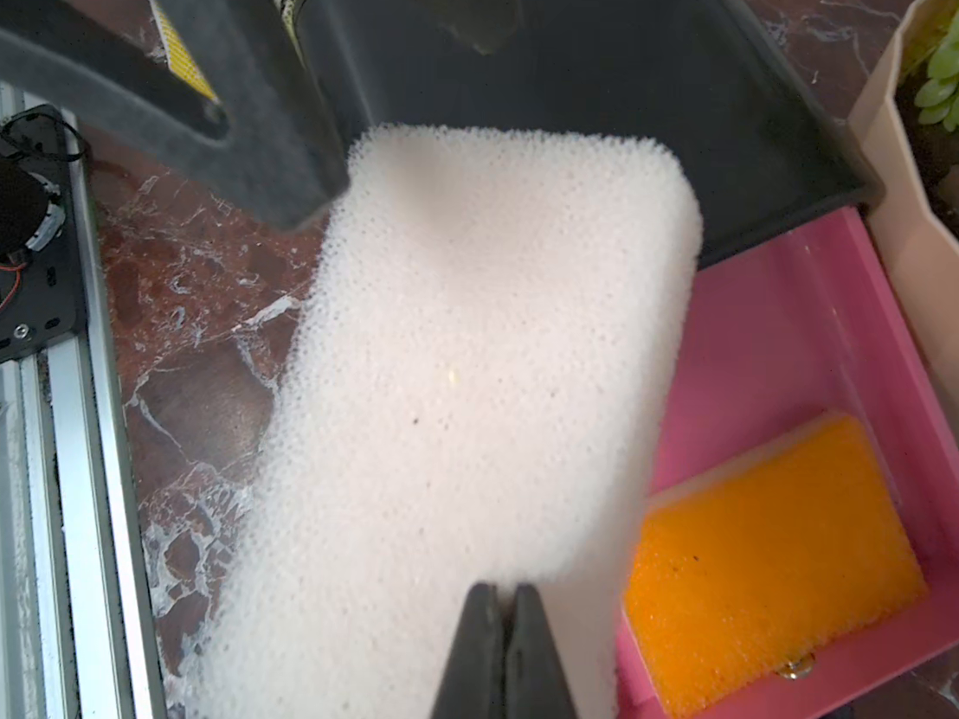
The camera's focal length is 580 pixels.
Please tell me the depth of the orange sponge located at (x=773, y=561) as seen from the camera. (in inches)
9.0 in.
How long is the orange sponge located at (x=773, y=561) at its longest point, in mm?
113 mm.
